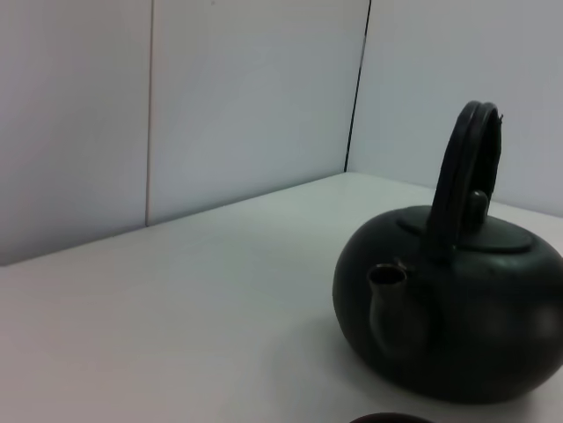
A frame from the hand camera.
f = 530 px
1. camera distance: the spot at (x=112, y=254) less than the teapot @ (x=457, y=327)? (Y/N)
N
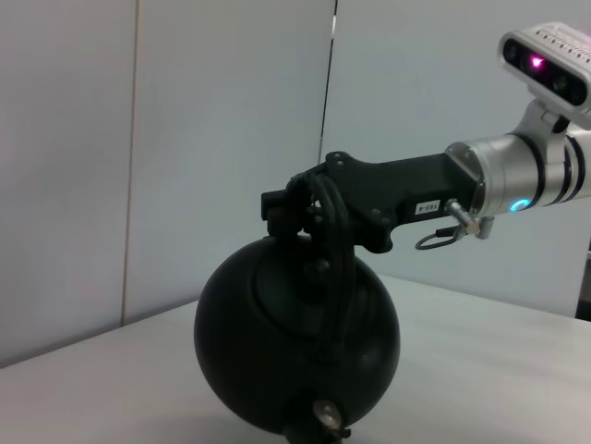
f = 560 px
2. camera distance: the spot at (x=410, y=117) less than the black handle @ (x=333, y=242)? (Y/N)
N
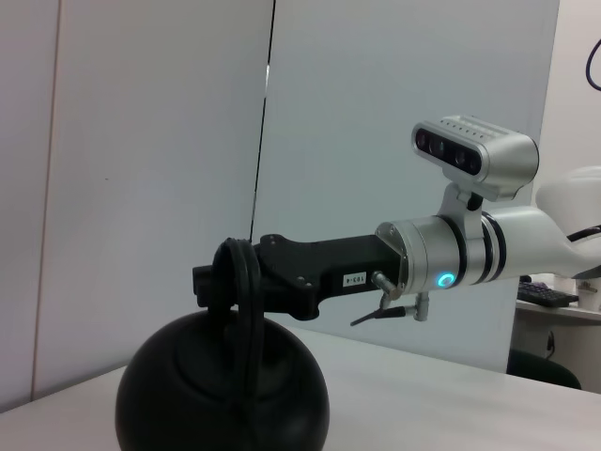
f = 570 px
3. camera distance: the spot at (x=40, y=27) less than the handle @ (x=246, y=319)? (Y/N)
N
